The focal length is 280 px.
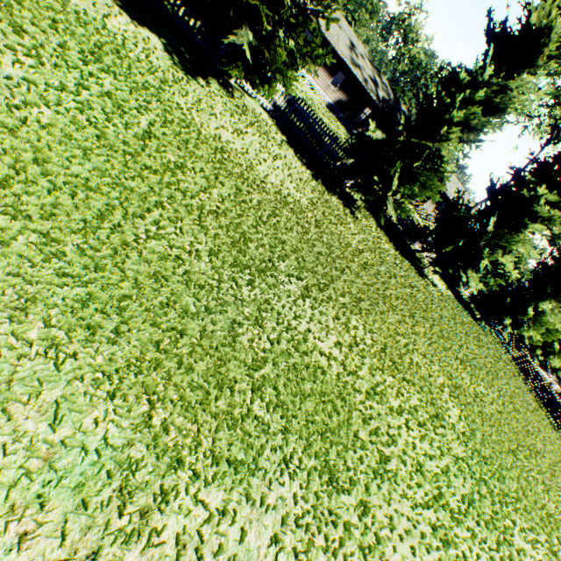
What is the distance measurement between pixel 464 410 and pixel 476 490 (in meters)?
2.56

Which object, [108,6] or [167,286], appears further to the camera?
[108,6]

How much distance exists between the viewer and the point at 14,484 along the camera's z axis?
1.88 meters

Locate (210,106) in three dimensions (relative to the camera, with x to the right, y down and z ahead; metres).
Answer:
(-1.94, -4.83, 7.79)

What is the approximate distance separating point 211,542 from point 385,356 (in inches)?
214

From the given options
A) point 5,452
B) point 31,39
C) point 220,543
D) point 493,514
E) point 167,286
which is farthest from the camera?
point 493,514

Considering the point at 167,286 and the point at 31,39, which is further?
the point at 31,39

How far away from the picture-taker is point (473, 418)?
8.84 metres

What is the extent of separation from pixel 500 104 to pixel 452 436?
10.4 m

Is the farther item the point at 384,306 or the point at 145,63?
the point at 384,306

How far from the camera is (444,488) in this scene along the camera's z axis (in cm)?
554

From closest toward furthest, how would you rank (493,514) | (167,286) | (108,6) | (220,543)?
(220,543) → (167,286) → (493,514) → (108,6)

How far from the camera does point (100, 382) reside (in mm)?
2475

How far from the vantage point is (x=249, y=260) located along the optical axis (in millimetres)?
5070

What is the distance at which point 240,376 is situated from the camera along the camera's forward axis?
3635 millimetres

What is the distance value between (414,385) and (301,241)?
15.2ft

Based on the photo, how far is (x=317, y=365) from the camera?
189 inches

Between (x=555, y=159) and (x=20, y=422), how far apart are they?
60.4 ft

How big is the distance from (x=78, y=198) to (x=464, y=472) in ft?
29.4

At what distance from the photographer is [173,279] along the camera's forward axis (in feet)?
12.0

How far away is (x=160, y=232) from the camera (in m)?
3.99

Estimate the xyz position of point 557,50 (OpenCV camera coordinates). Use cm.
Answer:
(872, -724, 882)

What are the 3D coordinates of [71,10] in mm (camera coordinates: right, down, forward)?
(-4166, -5389, 5590)
